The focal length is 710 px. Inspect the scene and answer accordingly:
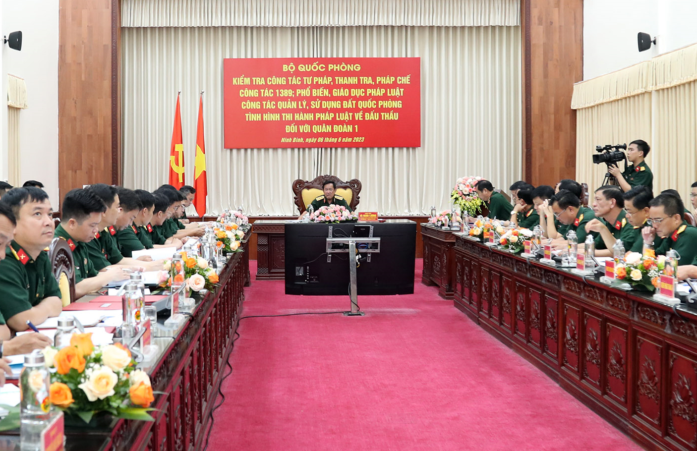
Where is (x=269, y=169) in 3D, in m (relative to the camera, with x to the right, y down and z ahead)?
(-1.17, -0.83, 10.46)

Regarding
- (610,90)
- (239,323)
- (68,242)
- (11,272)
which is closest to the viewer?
(11,272)

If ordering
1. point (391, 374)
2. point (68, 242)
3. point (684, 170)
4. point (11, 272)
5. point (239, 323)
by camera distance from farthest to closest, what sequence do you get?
point (684, 170) > point (239, 323) > point (391, 374) > point (68, 242) > point (11, 272)

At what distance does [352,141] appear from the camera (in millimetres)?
10453

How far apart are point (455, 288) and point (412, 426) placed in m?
3.58

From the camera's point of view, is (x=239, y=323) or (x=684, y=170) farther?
(x=684, y=170)

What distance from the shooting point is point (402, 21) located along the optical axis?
10.1 meters

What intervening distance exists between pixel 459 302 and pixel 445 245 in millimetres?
846

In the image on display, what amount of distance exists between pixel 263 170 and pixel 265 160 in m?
0.15

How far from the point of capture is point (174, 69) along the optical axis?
10187 mm

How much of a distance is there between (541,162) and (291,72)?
3.79 meters

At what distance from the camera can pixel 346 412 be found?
3669mm

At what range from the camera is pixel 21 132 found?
794 centimetres

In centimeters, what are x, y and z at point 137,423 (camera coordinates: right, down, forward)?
(-48, 46, 161)

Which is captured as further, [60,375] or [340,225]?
[340,225]

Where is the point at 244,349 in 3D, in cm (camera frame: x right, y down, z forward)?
(-76, 90, 513)

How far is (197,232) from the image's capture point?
22.0 ft

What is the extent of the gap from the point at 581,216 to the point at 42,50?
266 inches

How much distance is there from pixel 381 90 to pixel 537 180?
2.57 metres

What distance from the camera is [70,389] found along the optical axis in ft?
4.30

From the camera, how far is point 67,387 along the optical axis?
50.7 inches

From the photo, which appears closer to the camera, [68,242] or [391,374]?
[68,242]

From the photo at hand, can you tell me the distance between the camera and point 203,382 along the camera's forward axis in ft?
10.3
